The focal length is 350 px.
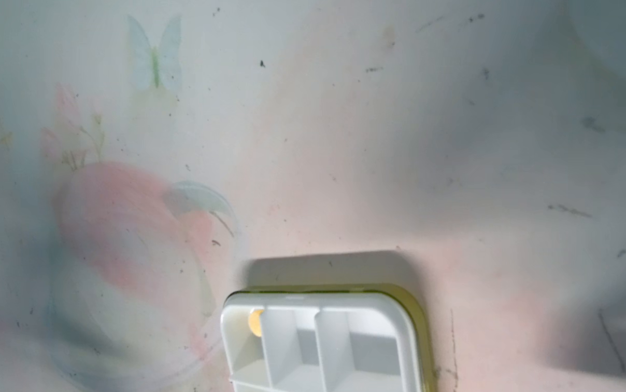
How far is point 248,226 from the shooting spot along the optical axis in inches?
6.74

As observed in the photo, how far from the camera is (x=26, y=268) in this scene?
34.1cm

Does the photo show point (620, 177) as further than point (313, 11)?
No

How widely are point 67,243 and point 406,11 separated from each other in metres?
0.277

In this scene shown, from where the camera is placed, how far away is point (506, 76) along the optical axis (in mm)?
96

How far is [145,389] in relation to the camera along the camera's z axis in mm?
251

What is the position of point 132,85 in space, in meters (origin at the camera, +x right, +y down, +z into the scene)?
(-0.089, -0.051, 0.214)

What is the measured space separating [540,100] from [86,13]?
0.237 metres

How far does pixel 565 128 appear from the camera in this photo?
3.44 inches

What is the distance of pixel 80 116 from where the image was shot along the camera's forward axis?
251 millimetres

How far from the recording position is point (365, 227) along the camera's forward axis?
13.2 centimetres

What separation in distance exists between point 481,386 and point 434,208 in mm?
60

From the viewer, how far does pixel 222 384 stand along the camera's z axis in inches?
7.82

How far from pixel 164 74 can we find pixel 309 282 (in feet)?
0.391

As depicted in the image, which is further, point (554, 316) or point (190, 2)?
point (190, 2)

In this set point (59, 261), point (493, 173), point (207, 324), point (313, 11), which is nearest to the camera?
point (493, 173)

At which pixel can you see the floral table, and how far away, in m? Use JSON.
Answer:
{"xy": [426, 104], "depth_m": 0.113}

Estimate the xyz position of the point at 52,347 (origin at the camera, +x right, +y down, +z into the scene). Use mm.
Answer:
(-212, 121, 335)

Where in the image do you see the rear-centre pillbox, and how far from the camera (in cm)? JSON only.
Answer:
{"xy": [329, 374], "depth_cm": 13.4}
